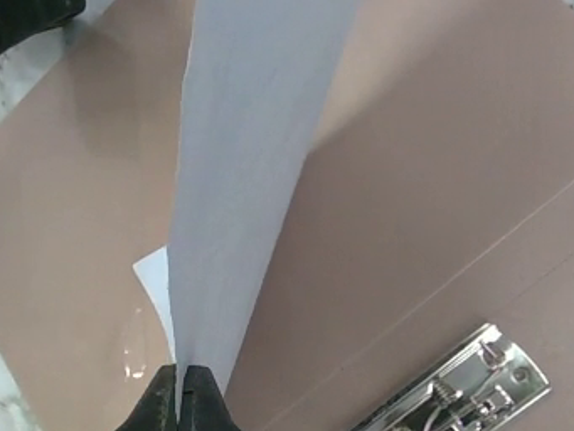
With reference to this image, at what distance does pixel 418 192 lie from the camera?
29.0cm

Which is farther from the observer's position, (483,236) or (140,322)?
(140,322)

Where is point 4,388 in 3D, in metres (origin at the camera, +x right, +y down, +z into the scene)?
(-0.153, 0.093, 0.335)

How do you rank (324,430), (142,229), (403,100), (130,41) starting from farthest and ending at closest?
(130,41) → (142,229) → (403,100) → (324,430)

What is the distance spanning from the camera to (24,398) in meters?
0.330

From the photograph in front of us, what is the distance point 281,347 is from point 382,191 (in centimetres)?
8.1

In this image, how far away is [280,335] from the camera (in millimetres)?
293

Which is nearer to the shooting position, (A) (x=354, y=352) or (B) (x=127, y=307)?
(A) (x=354, y=352)

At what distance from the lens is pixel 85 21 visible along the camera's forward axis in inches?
14.76

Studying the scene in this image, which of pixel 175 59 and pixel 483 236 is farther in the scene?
pixel 175 59

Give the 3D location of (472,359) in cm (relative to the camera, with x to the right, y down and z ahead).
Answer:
(7.3, 5.7, 26.6)

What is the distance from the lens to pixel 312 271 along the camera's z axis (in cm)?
29.5

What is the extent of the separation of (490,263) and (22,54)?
28.5 centimetres

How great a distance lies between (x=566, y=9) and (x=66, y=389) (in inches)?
11.18

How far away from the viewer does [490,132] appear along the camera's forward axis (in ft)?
0.941

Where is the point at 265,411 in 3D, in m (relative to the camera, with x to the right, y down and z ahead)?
(-0.010, 0.087, 0.286)

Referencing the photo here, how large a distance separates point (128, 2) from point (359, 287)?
0.204m

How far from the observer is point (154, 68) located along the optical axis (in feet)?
1.151

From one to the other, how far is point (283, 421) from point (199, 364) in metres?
0.143

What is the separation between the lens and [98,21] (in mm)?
371

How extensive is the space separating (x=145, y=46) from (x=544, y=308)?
0.234 meters

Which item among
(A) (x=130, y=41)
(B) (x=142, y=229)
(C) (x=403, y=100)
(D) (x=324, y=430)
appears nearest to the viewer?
(D) (x=324, y=430)

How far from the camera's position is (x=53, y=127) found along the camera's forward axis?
0.364m
